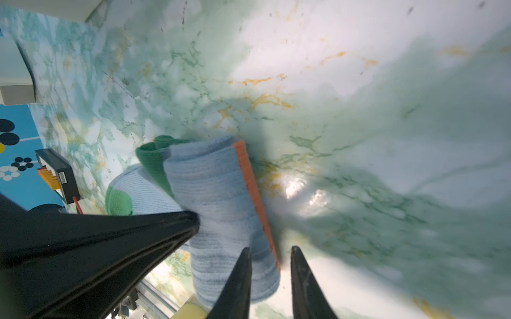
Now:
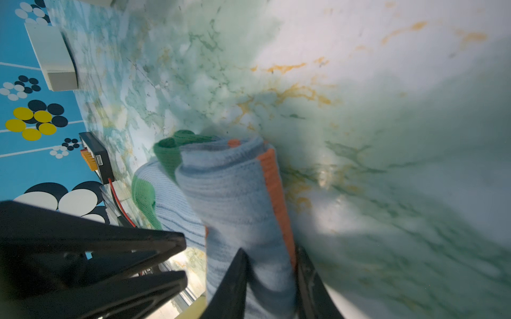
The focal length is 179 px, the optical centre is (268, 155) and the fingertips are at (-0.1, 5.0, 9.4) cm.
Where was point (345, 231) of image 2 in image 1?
[308, 205]
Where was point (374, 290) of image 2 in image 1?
[333, 250]
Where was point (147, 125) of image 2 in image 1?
[124, 135]
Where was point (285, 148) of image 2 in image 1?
[259, 144]
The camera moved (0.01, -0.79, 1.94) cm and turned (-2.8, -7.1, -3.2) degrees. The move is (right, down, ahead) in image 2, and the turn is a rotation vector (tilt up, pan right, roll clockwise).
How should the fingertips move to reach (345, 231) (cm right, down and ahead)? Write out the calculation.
In image 1: (308, 205)
Lens distortion: small
Without the rotation = (308, 205) rotated by (2.8, 7.1, 3.2) degrees = (329, 200)
Disparity in y = 200 - 231 = -31 px
Pixels from centre = 200 - 155 = 45 px
Depth = (focal length × move down - pixels from centre × move ahead) / disparity = (179 × (-0.79) - 45 × 1.94) / (-31) = (-141.41 - 87.3) / (-31) = -228.71 / (-31) = 7.4 cm
Right of the camera ≈ 3.1 cm
Down from the camera ≈ 2.9 cm
Offset = (right, down, depth) - fingertips = (3.1, 2.9, 7.4) - (-0.1, 5.0, 9.4) = (3.2, -2.1, -2.0) cm
If I closed now, would that point be between the fingertips? no
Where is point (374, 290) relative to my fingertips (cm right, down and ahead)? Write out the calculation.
In image 1: (333, 250)
Lens distortion: small
Without the rotation = (333, 250) rotated by (2.8, 7.1, 3.2) degrees = (352, 248)
Disparity in y = 248 - 290 = -42 px
Pixels from centre = 248 - 155 = 93 px
Depth = (focal length × move down - pixels from centre × move ahead) / disparity = (179 × (-0.79) - 93 × 1.94) / (-42) = (-141.41 - 180.42) / (-42) = -321.83 / (-42) = 7.7 cm
Right of the camera ≈ 4.5 cm
Down from the camera ≈ 5.4 cm
Offset = (right, down, depth) - fingertips = (4.5, 5.4, 7.7) - (-0.1, 5.0, 9.4) = (4.6, 0.4, -1.7) cm
If I closed now, would that point be between the fingertips? maybe
